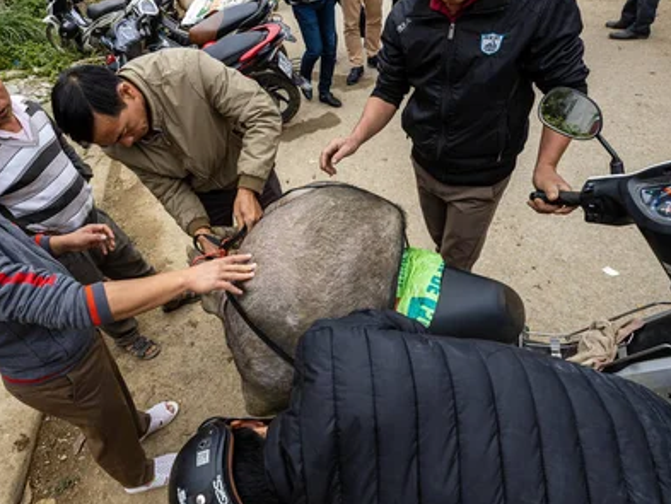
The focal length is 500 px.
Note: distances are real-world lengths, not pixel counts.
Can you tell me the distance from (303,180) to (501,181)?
209cm

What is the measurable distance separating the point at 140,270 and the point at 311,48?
111 inches

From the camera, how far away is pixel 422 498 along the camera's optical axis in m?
0.80

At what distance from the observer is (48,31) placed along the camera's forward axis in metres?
5.75

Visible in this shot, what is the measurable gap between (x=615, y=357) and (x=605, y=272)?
3.80 ft

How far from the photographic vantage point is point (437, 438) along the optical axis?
2.66 feet

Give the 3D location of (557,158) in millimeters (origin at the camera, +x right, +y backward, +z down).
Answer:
(698, -1695, -303)

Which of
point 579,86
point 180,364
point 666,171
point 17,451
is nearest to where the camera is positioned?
point 666,171

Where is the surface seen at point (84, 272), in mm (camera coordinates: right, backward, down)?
(-1269, -2384, 104)

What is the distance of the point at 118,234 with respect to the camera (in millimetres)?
2650

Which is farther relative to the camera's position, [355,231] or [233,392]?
[233,392]

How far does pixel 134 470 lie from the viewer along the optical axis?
2.00 meters

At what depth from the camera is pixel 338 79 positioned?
208 inches

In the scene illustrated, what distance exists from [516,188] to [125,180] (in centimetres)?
316

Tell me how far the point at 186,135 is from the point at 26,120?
787 millimetres

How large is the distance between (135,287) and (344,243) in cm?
63

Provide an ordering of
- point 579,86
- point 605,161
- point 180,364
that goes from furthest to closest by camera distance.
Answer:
point 605,161 → point 180,364 → point 579,86

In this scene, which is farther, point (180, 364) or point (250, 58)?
point (250, 58)

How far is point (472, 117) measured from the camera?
5.84 feet

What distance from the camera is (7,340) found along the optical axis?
1.44 m

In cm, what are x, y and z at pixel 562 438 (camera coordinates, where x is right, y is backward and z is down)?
(35, -84, 29)

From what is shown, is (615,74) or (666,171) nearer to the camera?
(666,171)

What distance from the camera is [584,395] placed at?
89cm
